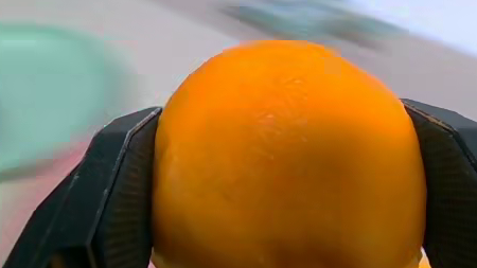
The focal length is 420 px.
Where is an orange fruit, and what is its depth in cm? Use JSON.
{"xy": [289, 181], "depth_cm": 7.1}
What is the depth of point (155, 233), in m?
0.079
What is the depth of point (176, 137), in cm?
7.9
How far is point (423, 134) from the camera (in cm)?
8.2
